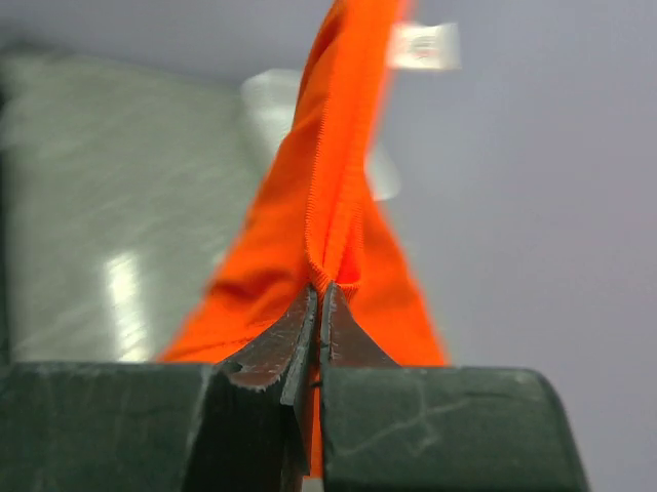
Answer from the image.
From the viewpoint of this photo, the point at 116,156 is 25.1 in away.
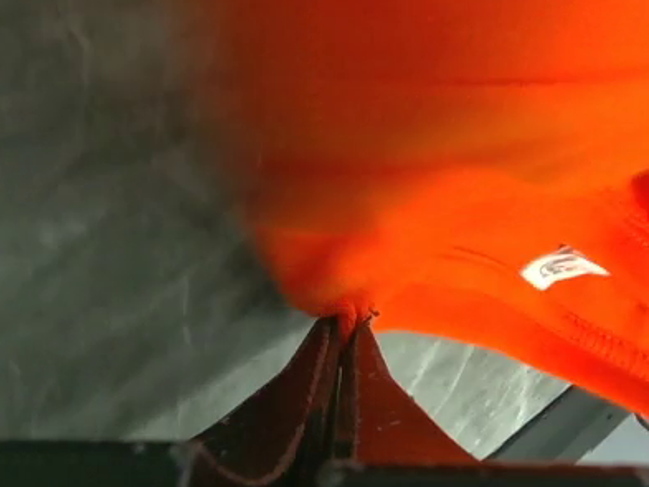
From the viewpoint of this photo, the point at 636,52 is 6.6 in away.
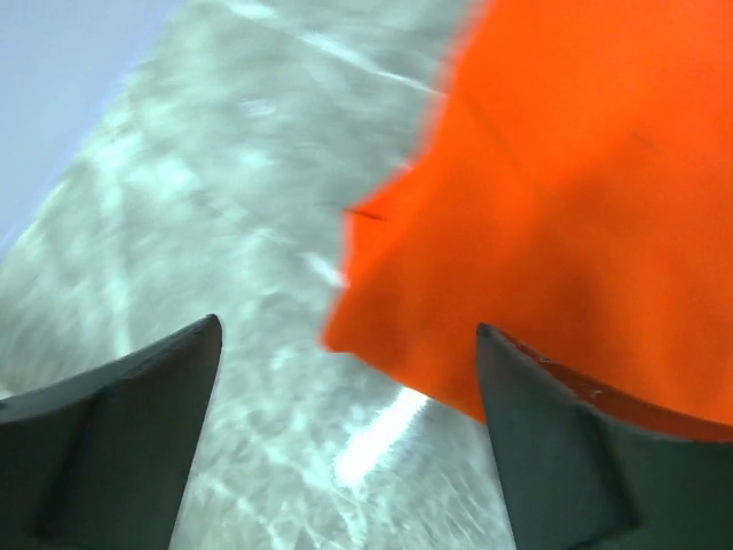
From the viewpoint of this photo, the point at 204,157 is 9.8 in away.
